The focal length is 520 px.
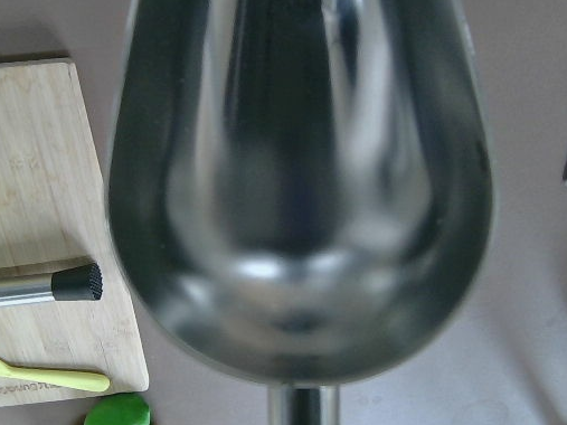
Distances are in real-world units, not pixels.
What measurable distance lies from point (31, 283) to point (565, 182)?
478 millimetres

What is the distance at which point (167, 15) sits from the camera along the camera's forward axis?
150 mm

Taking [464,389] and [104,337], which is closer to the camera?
[104,337]

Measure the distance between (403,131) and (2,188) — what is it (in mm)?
358

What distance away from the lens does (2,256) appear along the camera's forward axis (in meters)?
0.43

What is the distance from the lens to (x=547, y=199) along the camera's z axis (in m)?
0.49

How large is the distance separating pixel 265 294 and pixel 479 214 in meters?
0.08

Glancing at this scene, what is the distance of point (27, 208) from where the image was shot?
0.41 meters

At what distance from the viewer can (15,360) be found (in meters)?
0.48

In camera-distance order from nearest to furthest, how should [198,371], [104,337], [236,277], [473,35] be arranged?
[236,277]
[473,35]
[104,337]
[198,371]

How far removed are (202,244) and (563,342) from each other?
566 millimetres

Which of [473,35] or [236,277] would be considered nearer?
[236,277]

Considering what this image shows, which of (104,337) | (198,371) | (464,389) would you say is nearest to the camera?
(104,337)

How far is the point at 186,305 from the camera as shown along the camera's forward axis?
139 millimetres

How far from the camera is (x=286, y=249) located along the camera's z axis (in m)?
0.14

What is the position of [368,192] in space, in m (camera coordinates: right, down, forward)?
(0.023, -0.005, 0.141)

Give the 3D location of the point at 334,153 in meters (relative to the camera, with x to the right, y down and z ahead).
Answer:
(0.014, -0.016, 0.140)

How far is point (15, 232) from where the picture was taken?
0.42 meters

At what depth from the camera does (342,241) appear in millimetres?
137

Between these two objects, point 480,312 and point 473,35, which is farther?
point 480,312

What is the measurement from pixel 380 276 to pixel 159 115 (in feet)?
0.25

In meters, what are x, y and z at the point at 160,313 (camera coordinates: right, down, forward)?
(-0.034, 0.028, 0.141)

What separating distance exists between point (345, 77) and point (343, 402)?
1.669 ft
